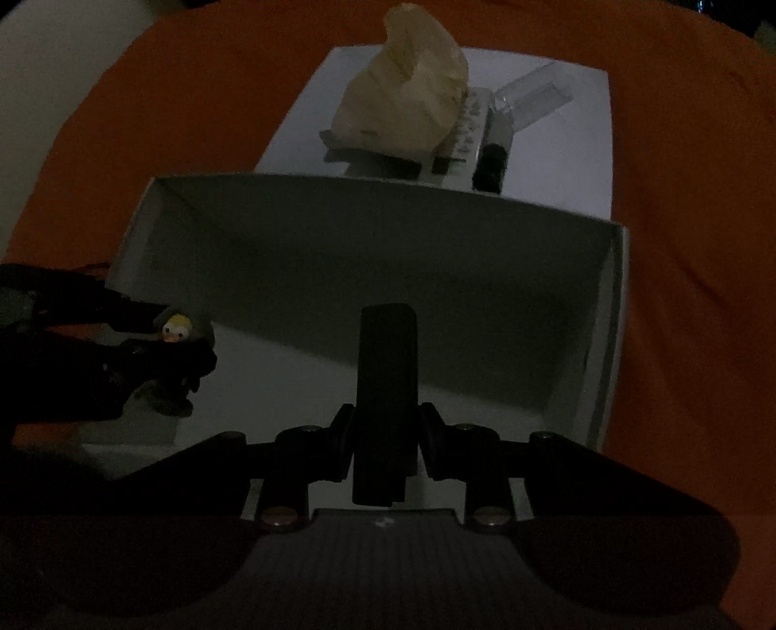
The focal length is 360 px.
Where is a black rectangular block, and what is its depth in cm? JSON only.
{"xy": [388, 369], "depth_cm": 13.3}
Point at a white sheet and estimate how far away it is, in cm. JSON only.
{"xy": [558, 146], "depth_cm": 26.1}
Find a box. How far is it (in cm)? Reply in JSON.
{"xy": [612, 310], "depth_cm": 14.9}
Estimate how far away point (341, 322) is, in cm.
29.5
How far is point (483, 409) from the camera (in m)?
0.250
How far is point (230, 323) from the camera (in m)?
0.325
